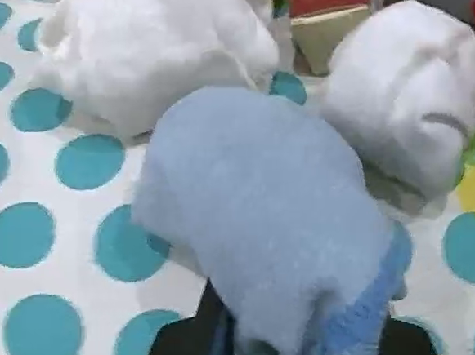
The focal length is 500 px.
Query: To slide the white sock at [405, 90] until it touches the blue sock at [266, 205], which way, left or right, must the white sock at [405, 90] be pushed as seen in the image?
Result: left
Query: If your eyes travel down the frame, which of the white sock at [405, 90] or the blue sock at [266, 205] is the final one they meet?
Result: the blue sock
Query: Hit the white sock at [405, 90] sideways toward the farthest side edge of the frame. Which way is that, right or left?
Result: left
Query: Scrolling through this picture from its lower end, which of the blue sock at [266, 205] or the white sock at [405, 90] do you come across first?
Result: the blue sock
